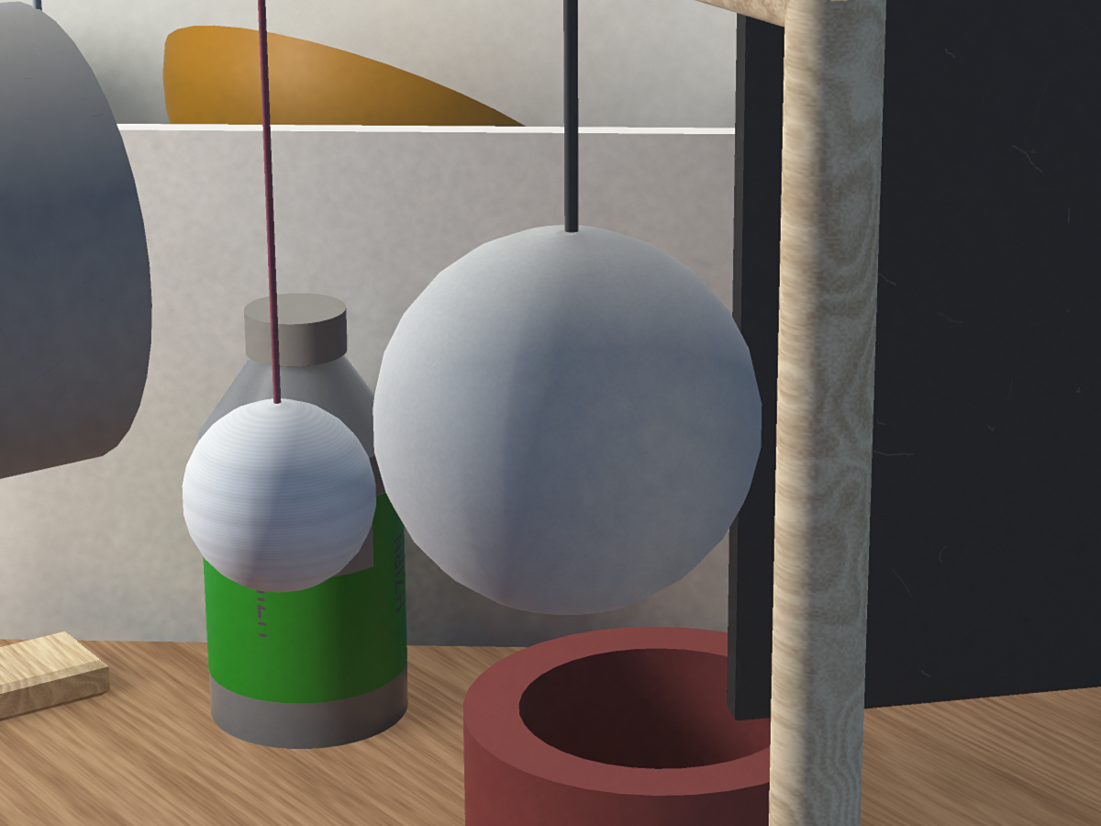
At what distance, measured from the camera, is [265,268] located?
3.079 ft

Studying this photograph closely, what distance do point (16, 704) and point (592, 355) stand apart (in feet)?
1.569

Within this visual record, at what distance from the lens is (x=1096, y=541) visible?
74.9 cm

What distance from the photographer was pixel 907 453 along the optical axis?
730 millimetres

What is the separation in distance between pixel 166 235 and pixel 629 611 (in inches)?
7.44

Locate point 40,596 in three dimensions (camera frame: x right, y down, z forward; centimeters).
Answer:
(-16.4, 5.9, 98.0)

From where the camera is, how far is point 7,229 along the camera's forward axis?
0.646 meters

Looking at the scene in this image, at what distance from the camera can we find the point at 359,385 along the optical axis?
897 mm

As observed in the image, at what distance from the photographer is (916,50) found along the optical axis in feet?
2.285

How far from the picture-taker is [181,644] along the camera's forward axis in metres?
0.981

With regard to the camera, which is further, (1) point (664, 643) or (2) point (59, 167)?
(1) point (664, 643)

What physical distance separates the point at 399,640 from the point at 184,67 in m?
0.236

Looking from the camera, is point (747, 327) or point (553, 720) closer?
point (747, 327)

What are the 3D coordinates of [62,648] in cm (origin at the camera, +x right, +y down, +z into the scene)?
(-15.2, 7.3, 94.9)

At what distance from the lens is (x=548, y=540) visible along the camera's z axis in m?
0.495

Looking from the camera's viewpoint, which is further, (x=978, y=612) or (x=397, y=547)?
(x=397, y=547)

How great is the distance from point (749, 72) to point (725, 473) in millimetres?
207
